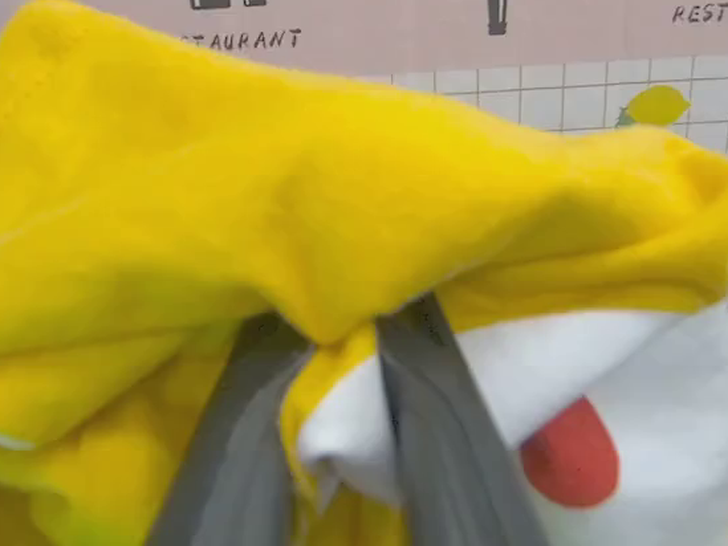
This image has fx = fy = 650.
the spot at 623,21 distance from lens (cm): 73.0
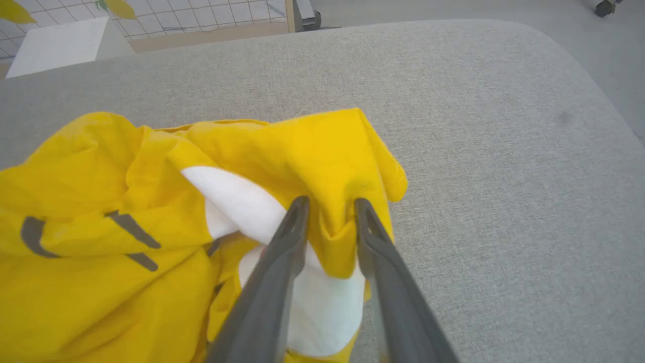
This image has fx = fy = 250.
the garment near 101,177 distance from lens (cm): 11.9
